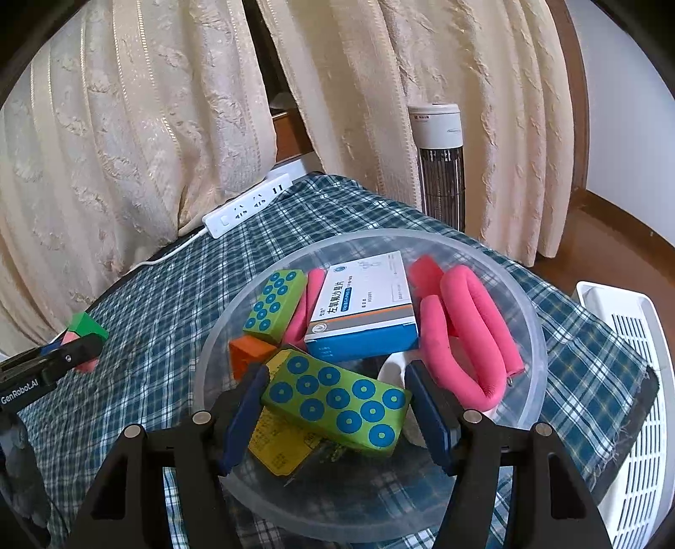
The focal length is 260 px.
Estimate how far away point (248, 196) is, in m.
0.43
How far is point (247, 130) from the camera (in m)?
0.35
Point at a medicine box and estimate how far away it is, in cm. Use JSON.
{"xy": [364, 315], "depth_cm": 14.7}
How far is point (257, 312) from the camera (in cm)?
19.0
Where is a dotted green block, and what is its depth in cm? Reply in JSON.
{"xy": [350, 409], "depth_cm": 9.9}
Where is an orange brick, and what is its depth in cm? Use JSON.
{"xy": [247, 349], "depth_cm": 16.0}
